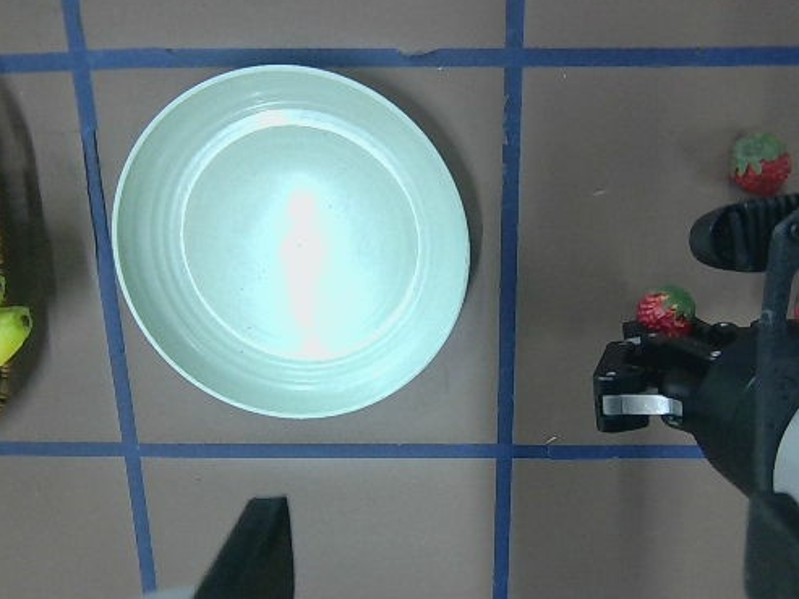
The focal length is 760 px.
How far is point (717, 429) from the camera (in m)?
0.288
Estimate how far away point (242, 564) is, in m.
0.117
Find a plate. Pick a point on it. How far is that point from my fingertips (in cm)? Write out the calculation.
Where the fingertips would meet: at (518, 508), depth ≈ 15.9 cm
Plate: at (290, 230), depth ≈ 43.6 cm
Forward = object depth − fingertip depth = 43.6 − 15.9 = 27.7 cm
Right of the fingertips ≈ -11.1 cm
Down from the fingertips ≈ -9.3 cm
Distance = √(forward² + right² + down²) = √(27.7² + (-11.1)² + (-9.3)²) = 31.3 cm
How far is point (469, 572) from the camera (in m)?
0.513
